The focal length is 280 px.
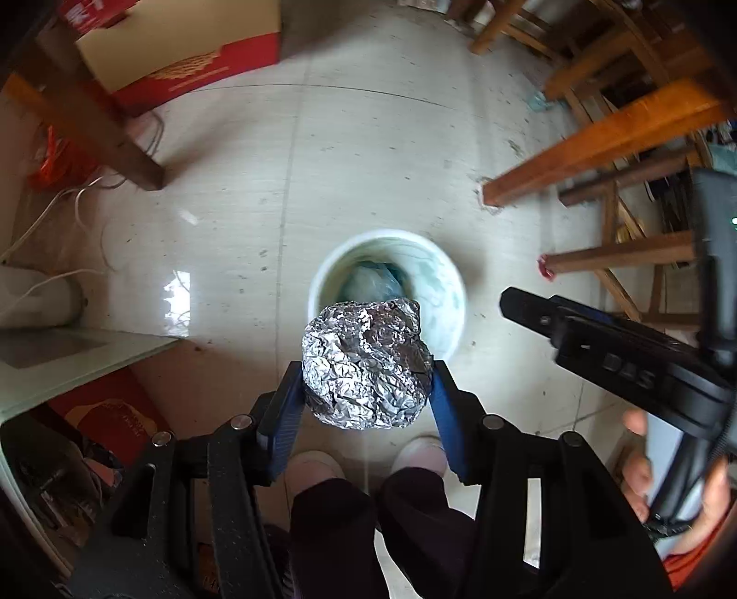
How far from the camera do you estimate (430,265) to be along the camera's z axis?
0.346 m

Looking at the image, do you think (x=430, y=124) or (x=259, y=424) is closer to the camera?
(x=259, y=424)

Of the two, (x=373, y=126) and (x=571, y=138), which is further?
(x=373, y=126)

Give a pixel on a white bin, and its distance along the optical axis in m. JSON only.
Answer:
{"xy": [444, 286], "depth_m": 0.348}

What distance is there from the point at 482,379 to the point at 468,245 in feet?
0.888

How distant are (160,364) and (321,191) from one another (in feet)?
1.395

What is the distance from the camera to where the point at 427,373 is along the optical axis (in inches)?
4.34

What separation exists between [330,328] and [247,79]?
2.013 ft

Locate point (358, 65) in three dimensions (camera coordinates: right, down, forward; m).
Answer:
(-0.024, -0.514, 0.473)

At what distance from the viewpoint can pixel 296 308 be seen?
45.3cm

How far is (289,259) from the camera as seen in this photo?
1.477 feet

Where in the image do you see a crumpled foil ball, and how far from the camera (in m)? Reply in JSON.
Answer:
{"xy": [363, 355], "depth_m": 0.105}

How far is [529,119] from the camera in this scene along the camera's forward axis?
0.573m

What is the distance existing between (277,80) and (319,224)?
34.5cm

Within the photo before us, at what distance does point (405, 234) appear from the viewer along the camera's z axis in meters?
0.307

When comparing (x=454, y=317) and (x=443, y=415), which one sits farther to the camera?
(x=454, y=317)

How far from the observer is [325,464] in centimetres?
44.5

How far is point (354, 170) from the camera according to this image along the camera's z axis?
18.63 inches

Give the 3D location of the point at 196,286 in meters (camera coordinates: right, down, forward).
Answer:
(-0.291, -0.019, 0.416)
